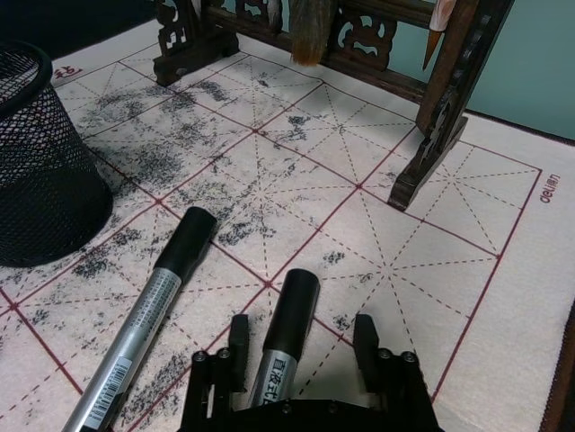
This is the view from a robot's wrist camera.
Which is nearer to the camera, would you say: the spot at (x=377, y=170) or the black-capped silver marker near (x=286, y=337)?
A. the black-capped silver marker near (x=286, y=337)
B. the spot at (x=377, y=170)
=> A
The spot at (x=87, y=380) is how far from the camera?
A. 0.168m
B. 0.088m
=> A
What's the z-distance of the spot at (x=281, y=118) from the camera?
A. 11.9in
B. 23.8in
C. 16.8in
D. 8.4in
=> A
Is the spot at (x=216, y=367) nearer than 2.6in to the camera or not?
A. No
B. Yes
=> A
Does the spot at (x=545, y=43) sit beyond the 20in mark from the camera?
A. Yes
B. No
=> B
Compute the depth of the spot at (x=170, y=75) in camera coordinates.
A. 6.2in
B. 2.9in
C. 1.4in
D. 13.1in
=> D
